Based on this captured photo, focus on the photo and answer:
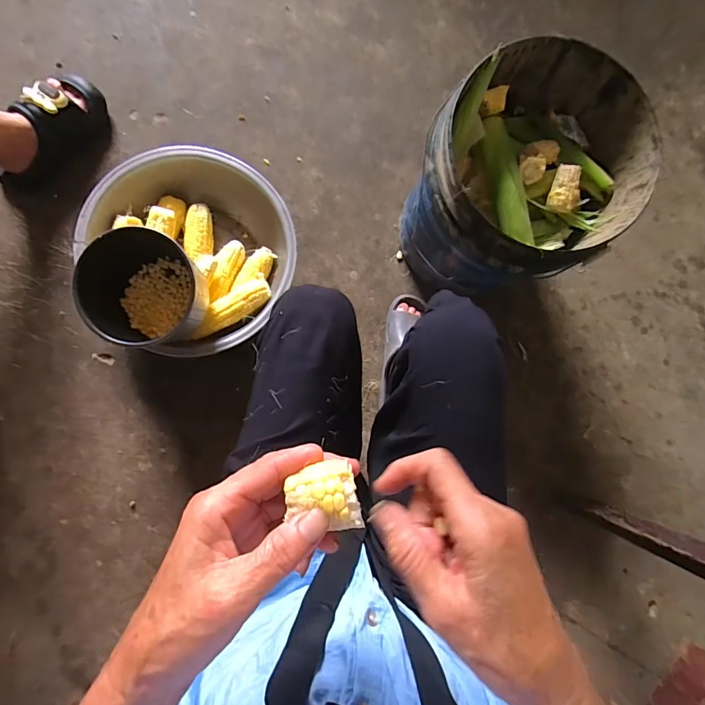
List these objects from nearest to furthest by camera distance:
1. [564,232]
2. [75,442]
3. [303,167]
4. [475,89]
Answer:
[475,89] → [564,232] → [75,442] → [303,167]

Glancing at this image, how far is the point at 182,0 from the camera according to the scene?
2.797 feet

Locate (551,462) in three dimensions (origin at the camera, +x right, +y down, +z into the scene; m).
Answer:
(0.425, 0.236, 0.897)

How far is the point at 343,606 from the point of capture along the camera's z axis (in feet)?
1.252

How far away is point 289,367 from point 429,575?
0.281m

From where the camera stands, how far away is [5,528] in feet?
2.455

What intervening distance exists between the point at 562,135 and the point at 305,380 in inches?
22.45

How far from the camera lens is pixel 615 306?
0.909 m

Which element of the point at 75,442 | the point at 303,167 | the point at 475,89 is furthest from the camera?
the point at 303,167

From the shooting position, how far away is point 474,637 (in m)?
0.205

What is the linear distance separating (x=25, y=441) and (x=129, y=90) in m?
0.702

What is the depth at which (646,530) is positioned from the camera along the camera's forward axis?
27.24 inches

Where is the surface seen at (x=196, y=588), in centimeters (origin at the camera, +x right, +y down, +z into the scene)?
(-7.8, 11.8, 21.0)

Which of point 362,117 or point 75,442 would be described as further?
point 362,117

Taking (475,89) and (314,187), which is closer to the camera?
(475,89)

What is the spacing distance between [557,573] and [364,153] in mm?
975

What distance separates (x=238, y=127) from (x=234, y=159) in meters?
0.172

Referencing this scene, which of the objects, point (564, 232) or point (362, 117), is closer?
point (564, 232)

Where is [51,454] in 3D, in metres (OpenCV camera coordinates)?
(-0.545, 0.186, 0.760)

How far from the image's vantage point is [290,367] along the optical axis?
0.456 metres

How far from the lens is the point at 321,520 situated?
231mm

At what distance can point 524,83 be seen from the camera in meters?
0.631

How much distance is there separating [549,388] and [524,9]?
836mm
